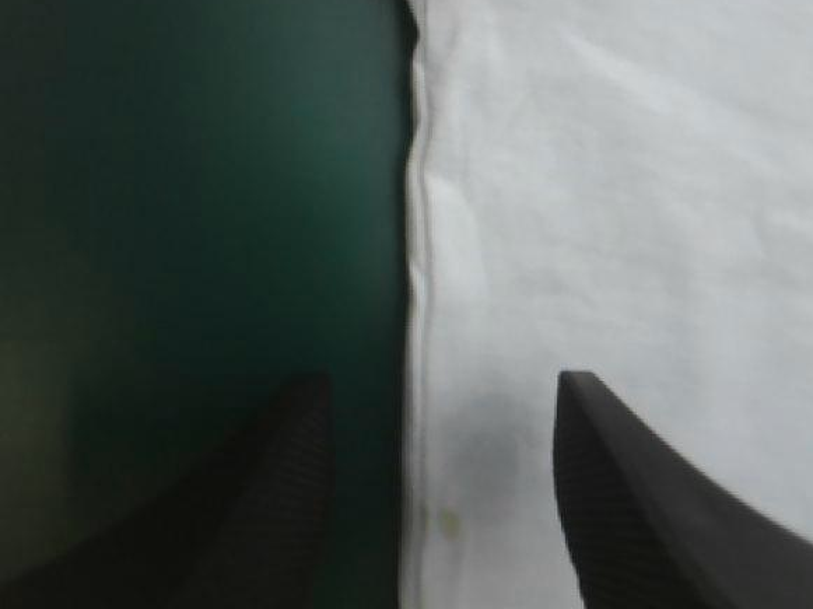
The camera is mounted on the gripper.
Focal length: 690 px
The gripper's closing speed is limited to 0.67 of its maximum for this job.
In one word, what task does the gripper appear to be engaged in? Grasping
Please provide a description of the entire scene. A piece of white fabric with a stitched edge covers the right side of the view, next to a dark green surface on the left. Two dark, ridged gripper fingers extend into the view from the lower corners. The fabric has a few faint creases and a small yellowish mark near its edge.
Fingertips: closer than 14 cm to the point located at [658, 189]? yes
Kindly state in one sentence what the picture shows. The picture shows a close view of a white cloth with a seamed edge lying beside a dark green area, with two dark gripper fingers at the bottom.
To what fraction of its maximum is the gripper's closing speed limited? 0.67 of its maximum
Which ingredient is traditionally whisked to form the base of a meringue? Egg whites
